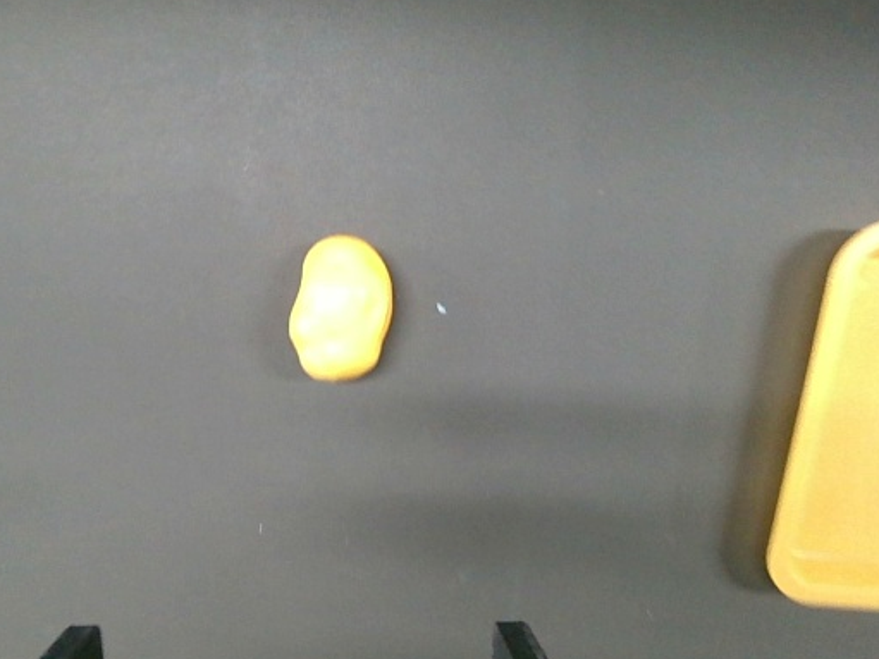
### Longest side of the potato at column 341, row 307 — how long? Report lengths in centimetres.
I'd say 9.5 cm.

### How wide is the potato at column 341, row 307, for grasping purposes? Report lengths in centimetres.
Roughly 6.4 cm.

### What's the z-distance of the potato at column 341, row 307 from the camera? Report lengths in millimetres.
Looks like 425 mm.

